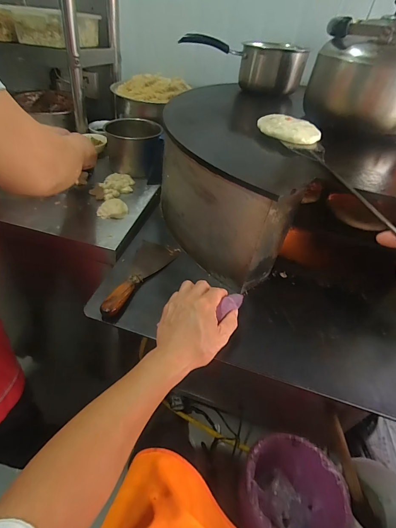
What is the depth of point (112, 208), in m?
0.643
